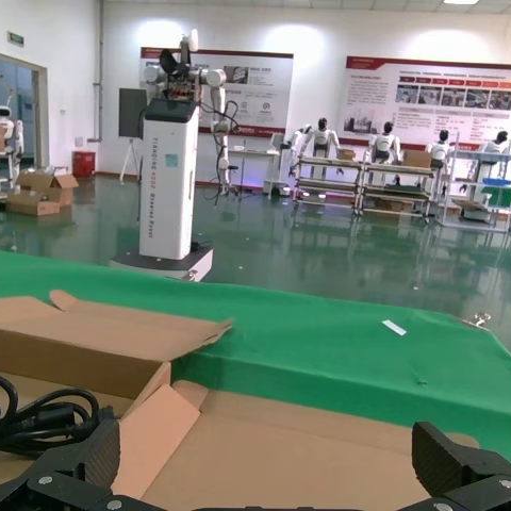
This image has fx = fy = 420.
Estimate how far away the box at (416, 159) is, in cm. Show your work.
True span: about 34.1 cm
Edge pixels: (404, 159), (430, 159)
Span in the image = 430 - 404 = 26 px
Distance = focal length * true span / span in the image = 420 * 34.1 / 26 = 550.8 cm
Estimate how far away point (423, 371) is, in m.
0.546
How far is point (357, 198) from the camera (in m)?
5.675
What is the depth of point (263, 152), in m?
6.179
